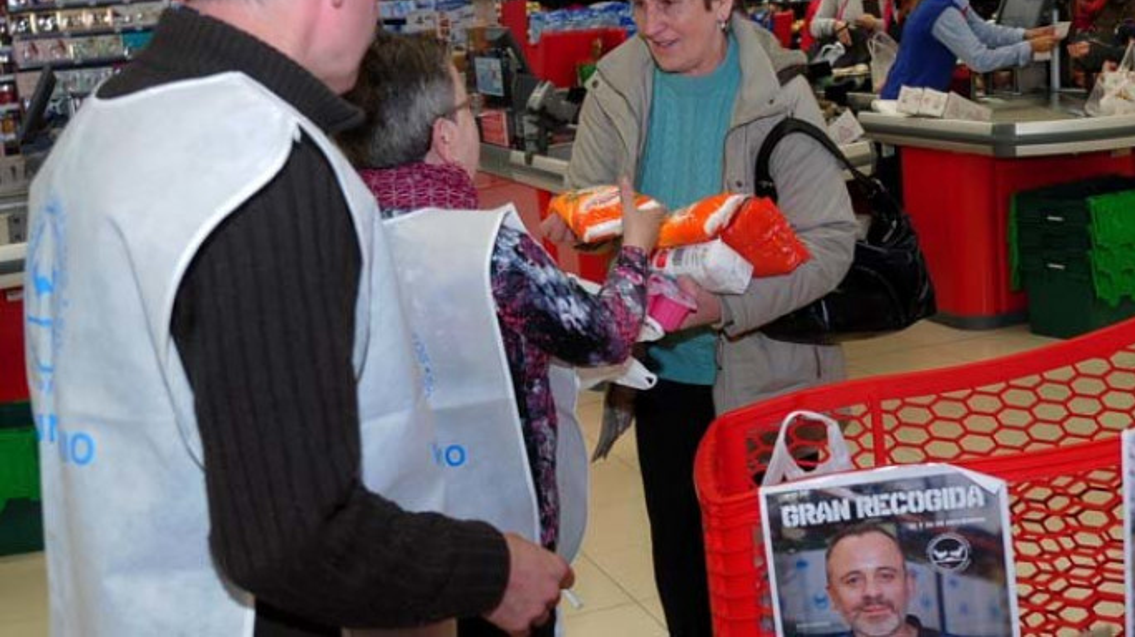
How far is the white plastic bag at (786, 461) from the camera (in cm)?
192.1
